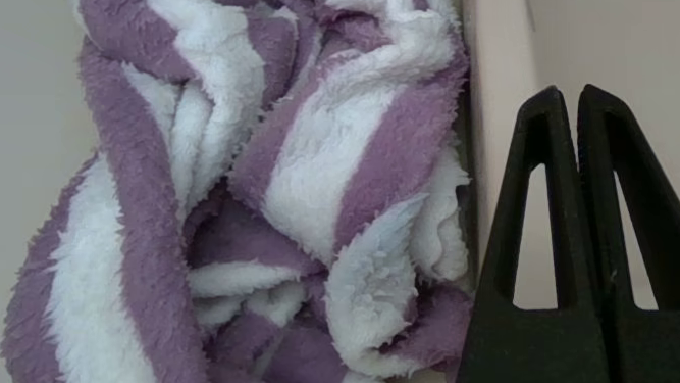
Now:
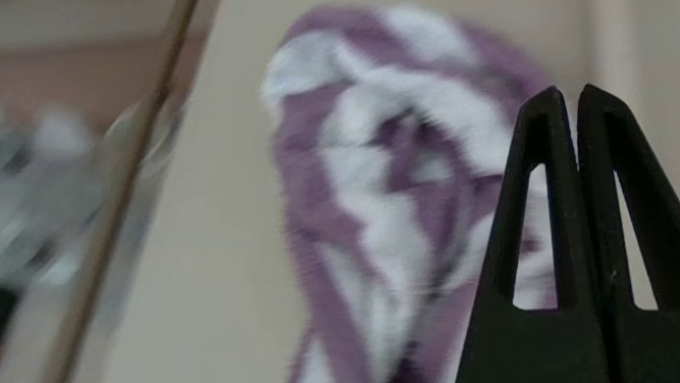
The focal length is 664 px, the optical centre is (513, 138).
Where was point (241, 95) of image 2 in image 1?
out of view
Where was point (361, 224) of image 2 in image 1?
[176, 27]
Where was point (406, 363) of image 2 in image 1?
[223, 188]
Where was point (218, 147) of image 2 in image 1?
[11, 15]
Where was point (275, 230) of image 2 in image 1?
[74, 93]
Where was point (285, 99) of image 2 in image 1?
out of view
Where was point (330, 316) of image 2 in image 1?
[123, 118]
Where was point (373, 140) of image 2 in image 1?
out of view
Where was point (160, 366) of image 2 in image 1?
out of view
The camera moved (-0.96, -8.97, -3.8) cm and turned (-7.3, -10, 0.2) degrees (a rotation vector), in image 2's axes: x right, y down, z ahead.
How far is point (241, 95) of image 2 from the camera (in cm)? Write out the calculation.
Same point in image 1: out of view, so can't triangulate
Depth by eye ≈ 34.6 cm
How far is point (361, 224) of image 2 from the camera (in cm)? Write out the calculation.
Same point in image 1: (176, 27)
Lens distortion: small
Without the rotation = (176, 27) rotated by (7.3, 10, -0.2) degrees = (303, -51)
Parallax in y = -51 - 224 = -275 px
Pixels from centre = -51 - 138 = -189 px
Depth = (focal length × move down - pixels from centre × move ahead) / parallax = (664 × (-8.97) - (-189) × (-3.8)) / (-275) = (-5956.08 - 718.2) / (-275) = -6674.28 / (-275) = 24.3 cm
